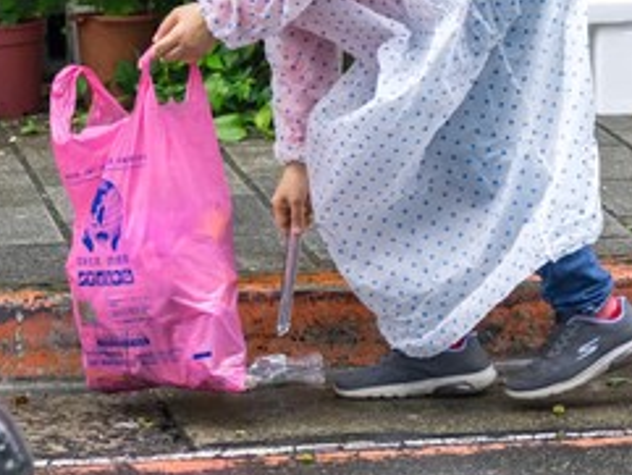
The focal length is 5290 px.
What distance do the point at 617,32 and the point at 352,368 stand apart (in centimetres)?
387

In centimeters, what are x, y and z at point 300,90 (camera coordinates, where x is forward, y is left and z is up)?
(1138, 3, 32)

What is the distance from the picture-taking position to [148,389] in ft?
39.0

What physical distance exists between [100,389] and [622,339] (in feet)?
3.75

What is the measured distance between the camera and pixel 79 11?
16.1m

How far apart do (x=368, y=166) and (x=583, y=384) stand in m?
0.90

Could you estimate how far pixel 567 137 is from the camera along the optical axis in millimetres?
11216

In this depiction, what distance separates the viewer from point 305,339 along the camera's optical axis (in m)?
12.5

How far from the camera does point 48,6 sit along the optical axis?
16.3 m

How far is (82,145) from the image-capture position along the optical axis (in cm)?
1103

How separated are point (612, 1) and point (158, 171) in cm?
503

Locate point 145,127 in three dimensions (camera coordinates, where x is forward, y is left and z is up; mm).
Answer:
(11022, 356, 230)

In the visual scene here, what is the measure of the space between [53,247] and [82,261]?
202 centimetres

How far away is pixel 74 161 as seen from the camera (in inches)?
435

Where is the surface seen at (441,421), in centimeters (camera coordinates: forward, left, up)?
(1149, -27, -40)

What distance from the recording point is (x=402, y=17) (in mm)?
11041

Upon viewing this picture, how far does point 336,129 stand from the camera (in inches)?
435

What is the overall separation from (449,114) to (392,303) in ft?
1.83
